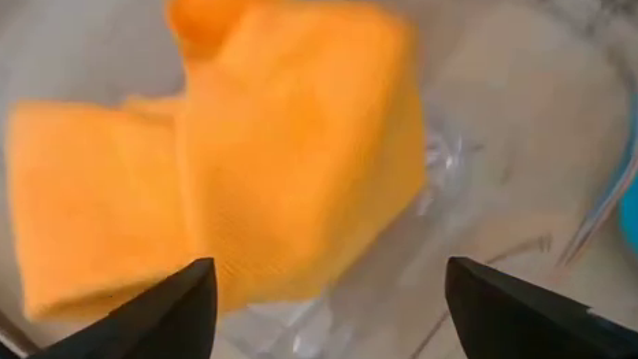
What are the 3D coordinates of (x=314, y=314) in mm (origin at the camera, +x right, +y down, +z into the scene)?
(-3, 67, 216)

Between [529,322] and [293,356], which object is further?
[293,356]

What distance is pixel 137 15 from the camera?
0.232 meters

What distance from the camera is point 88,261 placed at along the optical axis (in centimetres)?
16.7

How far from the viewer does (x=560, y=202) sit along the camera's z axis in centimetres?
21.3

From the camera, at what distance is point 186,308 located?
81mm

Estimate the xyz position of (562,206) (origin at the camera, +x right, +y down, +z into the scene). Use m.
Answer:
(0.113, 0.013, 0.213)

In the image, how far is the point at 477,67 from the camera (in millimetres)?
221

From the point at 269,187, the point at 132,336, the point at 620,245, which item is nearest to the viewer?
the point at 132,336

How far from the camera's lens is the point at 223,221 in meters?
0.147

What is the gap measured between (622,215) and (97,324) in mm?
213

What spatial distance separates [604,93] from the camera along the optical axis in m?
0.216

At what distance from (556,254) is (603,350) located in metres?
0.164

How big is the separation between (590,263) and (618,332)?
0.532 feet

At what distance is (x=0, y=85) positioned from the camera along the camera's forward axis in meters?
0.235

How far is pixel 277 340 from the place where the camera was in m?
0.217

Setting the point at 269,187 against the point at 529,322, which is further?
the point at 269,187

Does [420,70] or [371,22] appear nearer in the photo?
[371,22]

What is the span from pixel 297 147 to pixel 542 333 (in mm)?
95

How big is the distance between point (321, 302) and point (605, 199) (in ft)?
0.463

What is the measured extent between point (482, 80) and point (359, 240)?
0.106 m

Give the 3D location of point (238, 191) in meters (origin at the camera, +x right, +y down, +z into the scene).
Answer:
(-0.027, 0.004, 0.148)

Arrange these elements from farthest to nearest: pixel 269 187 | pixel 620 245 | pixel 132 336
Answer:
pixel 620 245
pixel 269 187
pixel 132 336
